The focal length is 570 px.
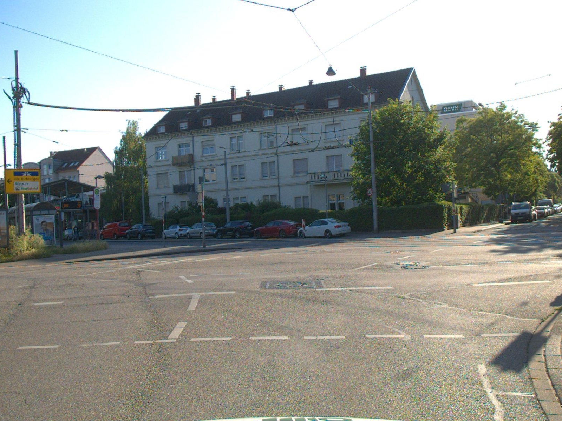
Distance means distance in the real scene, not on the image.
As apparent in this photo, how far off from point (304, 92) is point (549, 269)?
206ft

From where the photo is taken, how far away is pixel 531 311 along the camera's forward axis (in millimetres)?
8300

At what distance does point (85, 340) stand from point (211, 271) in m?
7.83

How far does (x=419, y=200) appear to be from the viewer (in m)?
46.4

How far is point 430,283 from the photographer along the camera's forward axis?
11.3 metres

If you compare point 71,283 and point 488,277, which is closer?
point 488,277

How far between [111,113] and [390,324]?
24451 millimetres

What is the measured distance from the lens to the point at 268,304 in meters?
9.40

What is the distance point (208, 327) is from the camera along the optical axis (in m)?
7.59

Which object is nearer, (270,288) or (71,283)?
(270,288)

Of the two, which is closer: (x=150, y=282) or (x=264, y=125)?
(x=150, y=282)

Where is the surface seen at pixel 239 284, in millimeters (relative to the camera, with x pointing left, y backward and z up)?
(876, -11971, -1490)

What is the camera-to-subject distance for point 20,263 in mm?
28206

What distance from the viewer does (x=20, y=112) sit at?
2989 centimetres

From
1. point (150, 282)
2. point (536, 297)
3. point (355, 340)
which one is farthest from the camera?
point (150, 282)

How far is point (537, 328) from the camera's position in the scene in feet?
23.7

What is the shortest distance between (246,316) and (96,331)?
2.09 m

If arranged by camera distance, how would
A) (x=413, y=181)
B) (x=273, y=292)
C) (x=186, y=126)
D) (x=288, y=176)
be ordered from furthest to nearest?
(x=186, y=126) > (x=288, y=176) > (x=413, y=181) > (x=273, y=292)

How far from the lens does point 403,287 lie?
1096 centimetres

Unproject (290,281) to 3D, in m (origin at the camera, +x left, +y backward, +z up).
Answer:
(-0.20, -12.34, -1.47)

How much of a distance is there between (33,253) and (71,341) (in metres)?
24.3

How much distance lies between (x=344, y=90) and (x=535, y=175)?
28.5 m

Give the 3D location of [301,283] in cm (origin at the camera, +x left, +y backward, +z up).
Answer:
(-42, -1187, -146)
